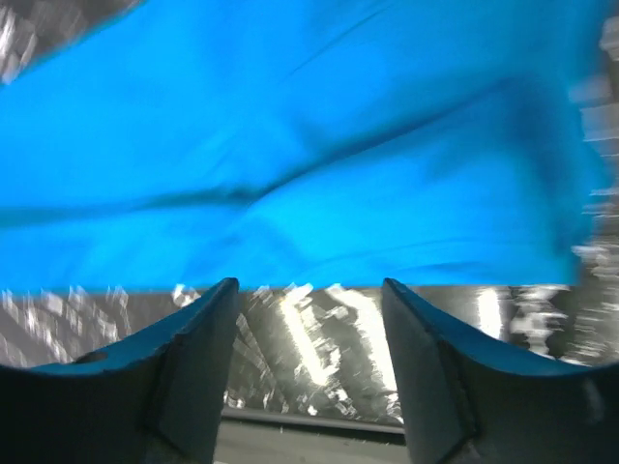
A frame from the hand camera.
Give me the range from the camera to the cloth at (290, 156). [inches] The depth is 10.0 in.
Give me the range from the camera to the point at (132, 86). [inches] The depth is 10.1 in.
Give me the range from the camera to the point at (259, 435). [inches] The depth is 19.7 in.
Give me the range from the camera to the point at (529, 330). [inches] The depth is 10.9 in.
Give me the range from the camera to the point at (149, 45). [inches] The depth is 9.3 in.
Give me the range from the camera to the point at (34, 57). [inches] The depth is 10.7 in.
